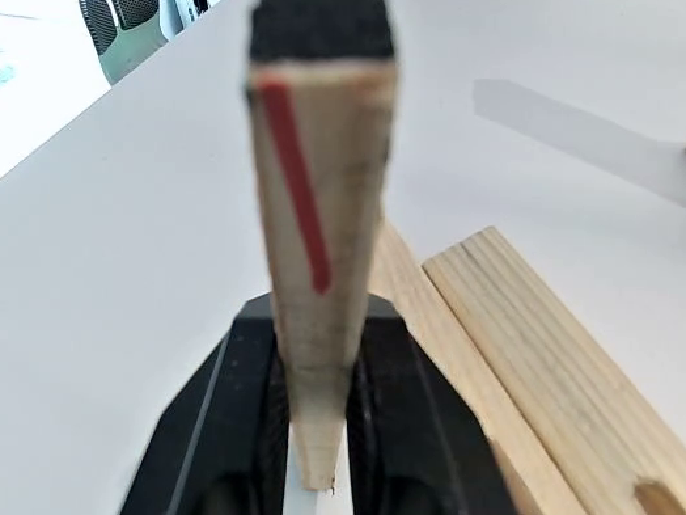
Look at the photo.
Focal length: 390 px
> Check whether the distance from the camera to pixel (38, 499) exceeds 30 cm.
No.
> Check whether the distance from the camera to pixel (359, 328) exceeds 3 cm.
Yes.
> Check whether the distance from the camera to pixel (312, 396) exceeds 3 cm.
Yes.
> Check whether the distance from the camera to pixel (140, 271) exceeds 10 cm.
Yes.
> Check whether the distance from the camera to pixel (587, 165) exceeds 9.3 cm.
Yes.
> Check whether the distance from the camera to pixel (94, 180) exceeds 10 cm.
Yes.
